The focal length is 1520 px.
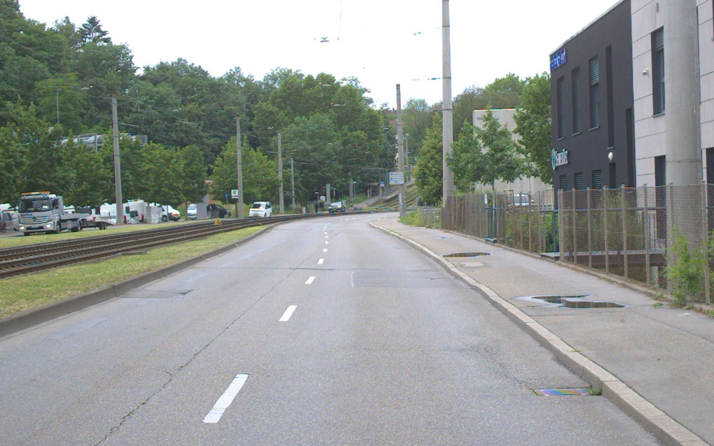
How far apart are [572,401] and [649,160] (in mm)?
32987

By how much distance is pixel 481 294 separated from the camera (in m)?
25.5

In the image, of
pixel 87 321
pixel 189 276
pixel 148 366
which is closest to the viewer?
pixel 148 366

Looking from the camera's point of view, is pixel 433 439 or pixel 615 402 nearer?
pixel 433 439

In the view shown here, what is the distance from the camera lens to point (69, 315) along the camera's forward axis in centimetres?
2009

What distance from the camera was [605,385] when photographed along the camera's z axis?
1318 cm

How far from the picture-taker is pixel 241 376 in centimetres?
1364

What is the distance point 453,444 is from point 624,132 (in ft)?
132

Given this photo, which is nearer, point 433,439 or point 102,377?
point 433,439

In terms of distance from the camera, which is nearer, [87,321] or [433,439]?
[433,439]

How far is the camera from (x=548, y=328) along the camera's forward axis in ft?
58.6

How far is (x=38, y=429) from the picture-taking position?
1036 centimetres

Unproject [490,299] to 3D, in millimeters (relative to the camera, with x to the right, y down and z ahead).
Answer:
(2144, 1214, 24379)

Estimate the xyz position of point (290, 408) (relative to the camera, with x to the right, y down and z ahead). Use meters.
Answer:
(-0.50, 1.40, 11.53)

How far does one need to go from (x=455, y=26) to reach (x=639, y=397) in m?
67.3

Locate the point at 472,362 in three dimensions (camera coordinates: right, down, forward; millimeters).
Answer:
(1140, 1371, 14950)

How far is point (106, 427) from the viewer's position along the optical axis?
1046 centimetres

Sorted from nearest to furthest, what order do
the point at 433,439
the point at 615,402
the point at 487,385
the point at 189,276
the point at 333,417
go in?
the point at 433,439, the point at 333,417, the point at 615,402, the point at 487,385, the point at 189,276

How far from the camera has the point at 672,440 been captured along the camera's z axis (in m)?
9.96

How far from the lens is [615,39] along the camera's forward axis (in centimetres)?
5001

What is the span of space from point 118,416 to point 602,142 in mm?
43159

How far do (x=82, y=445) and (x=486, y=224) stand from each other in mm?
46816

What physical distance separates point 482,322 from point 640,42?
27299mm
